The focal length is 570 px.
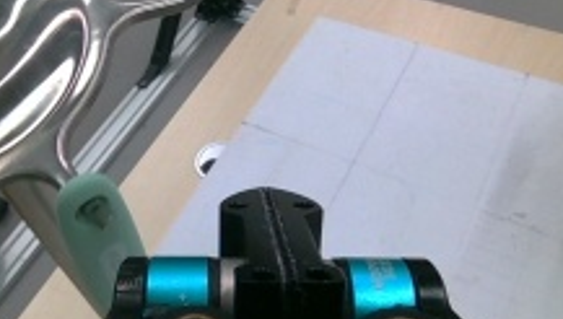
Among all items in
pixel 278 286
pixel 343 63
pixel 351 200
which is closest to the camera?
pixel 278 286

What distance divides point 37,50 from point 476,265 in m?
0.48

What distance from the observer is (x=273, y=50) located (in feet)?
2.40

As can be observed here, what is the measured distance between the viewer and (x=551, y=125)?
2.064 ft

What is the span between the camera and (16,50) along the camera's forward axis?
13.3 cm

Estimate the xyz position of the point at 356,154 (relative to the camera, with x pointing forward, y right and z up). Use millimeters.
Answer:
(608, 76, 4)

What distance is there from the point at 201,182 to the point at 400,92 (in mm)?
248

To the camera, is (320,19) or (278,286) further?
(320,19)

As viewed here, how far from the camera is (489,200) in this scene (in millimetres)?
573

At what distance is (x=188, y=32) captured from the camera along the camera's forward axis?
1680 millimetres

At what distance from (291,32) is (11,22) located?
632 millimetres

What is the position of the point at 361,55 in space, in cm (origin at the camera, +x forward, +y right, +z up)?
(69.6, 9.2, 12.1)

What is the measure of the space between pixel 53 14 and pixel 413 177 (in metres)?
0.49

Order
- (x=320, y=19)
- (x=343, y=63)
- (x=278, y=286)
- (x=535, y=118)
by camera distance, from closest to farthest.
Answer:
(x=278, y=286) < (x=535, y=118) < (x=343, y=63) < (x=320, y=19)

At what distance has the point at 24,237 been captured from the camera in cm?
126.4

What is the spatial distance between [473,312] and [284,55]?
38.1cm

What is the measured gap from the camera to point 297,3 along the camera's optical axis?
0.79m

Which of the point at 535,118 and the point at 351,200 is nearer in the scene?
the point at 351,200

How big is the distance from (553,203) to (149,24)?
1.38 m

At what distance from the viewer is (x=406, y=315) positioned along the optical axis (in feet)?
0.25

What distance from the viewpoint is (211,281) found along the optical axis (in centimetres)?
8.8

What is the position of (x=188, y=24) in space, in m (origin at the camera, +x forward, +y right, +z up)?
(1.698, -0.283, 0.400)
